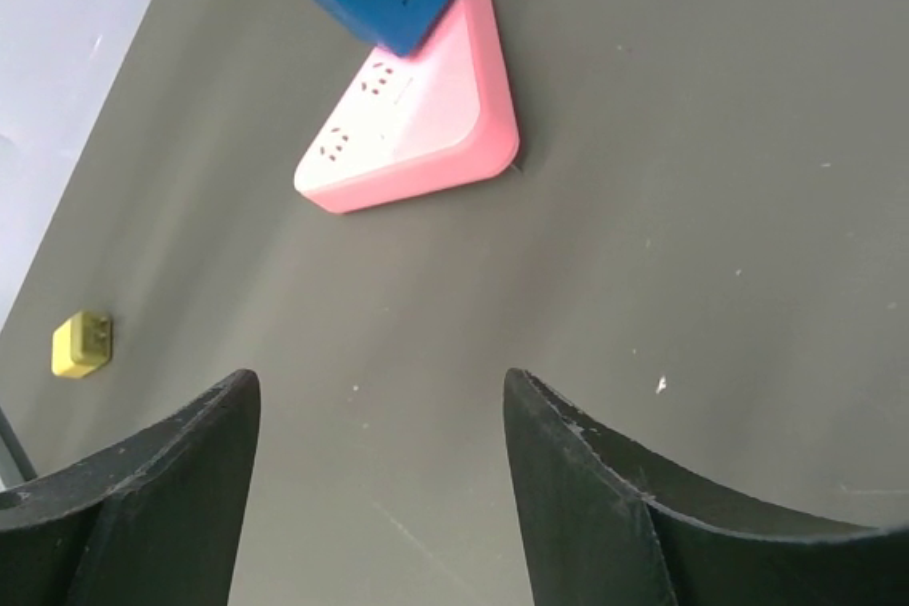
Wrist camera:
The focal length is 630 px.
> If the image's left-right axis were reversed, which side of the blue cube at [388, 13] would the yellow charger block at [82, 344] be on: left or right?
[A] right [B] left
A
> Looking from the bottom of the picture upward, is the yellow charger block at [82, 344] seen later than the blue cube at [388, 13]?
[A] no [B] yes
A
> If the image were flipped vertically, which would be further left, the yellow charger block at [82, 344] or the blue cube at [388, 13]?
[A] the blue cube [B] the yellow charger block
B
